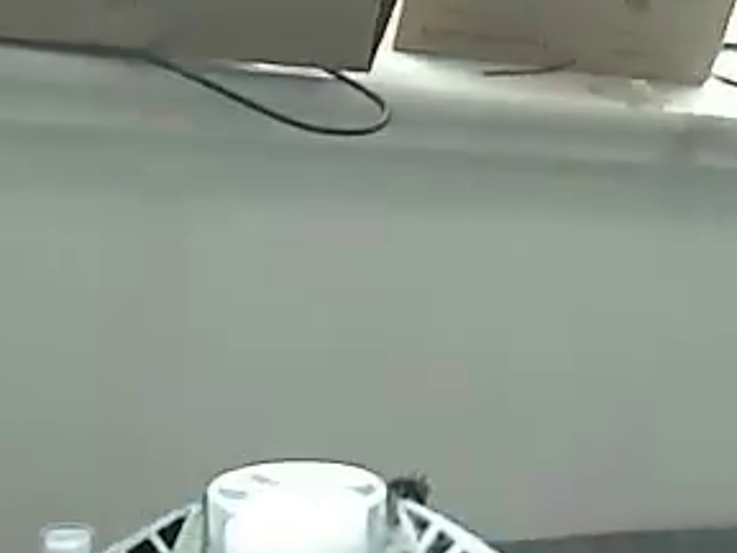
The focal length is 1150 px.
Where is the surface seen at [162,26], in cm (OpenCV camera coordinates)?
(-7.6, -9.2, 43.1)

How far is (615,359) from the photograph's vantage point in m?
0.647

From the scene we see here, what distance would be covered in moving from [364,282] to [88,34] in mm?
193

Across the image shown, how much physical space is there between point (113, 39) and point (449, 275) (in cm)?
22.0

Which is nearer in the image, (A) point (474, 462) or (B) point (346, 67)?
(B) point (346, 67)

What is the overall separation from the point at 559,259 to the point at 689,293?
9.0 centimetres

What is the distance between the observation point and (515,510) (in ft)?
2.180

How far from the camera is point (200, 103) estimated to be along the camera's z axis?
45.9 cm

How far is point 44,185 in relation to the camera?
1.574ft

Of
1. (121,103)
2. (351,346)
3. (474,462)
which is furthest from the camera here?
(474,462)

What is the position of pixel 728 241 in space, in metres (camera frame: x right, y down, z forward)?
(0.191, -0.017, 0.642)

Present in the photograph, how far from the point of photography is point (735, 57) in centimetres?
71.9

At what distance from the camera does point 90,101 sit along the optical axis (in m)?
0.445

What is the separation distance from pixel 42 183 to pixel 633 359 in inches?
13.46

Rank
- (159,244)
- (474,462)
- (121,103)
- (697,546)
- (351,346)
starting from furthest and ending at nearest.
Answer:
(697,546)
(474,462)
(351,346)
(159,244)
(121,103)

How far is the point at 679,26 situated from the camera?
23.92 inches

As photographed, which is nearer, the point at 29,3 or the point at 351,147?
the point at 29,3

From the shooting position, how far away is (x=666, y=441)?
0.689 meters

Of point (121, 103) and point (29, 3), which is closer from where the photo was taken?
point (29, 3)

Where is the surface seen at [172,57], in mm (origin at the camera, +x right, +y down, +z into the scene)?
(-74, -82, 439)

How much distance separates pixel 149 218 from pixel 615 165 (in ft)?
0.760

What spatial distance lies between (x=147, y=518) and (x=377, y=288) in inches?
6.40

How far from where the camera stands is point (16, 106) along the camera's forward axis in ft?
1.435
